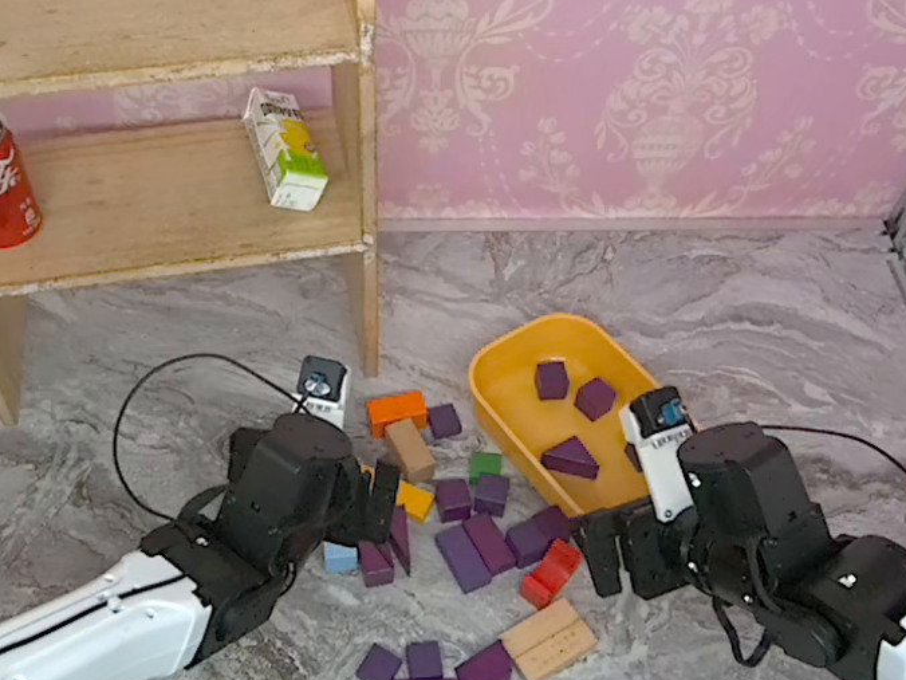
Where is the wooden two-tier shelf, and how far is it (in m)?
(121, 203), 0.959 m
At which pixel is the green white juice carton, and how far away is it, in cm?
(284, 146), 92.5 cm
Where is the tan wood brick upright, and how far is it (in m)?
(414, 455), 1.000 m
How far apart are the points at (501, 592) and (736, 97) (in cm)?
60.8
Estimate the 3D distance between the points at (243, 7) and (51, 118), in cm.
44.1
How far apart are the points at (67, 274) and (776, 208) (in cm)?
86.2
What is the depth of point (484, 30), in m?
1.048
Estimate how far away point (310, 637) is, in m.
0.908
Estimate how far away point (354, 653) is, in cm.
89.5
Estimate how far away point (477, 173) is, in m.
1.205
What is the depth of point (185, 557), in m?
0.626
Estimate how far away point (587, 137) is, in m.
1.160
